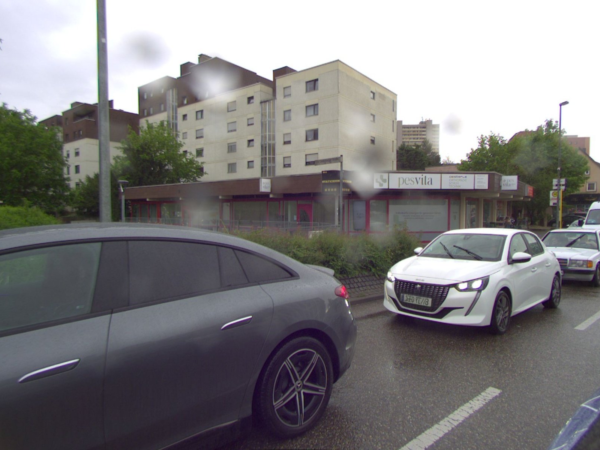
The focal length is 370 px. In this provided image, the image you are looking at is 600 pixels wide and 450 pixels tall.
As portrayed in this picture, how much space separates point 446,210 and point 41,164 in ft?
124

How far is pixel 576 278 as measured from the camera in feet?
30.4

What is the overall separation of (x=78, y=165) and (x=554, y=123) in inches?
2719

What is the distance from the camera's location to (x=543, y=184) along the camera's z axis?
37132mm

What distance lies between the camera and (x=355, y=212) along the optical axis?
73.4 feet

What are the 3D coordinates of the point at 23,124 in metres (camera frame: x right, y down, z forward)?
(-28.16, -9.82, 37.40)

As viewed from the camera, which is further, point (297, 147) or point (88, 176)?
point (88, 176)

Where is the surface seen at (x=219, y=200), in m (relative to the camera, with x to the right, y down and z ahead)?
(-6.36, -1.88, 29.44)

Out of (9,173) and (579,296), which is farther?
(9,173)

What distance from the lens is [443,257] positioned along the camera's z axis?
5.93m

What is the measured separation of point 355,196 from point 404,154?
51430mm

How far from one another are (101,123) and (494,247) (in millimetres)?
6688

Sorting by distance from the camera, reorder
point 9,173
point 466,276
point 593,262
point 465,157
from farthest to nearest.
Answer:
point 465,157
point 9,173
point 593,262
point 466,276

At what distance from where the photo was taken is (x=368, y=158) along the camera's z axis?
150ft

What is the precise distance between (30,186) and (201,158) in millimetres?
22190

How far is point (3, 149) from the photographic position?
3295 centimetres

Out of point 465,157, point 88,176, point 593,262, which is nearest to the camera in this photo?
point 593,262

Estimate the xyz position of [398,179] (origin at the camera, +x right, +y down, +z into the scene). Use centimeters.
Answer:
(538, -237, 2033)

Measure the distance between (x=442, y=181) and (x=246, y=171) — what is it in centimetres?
3247

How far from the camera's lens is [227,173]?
169 ft

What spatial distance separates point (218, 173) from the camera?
52725mm

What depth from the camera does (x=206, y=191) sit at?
28.6 metres
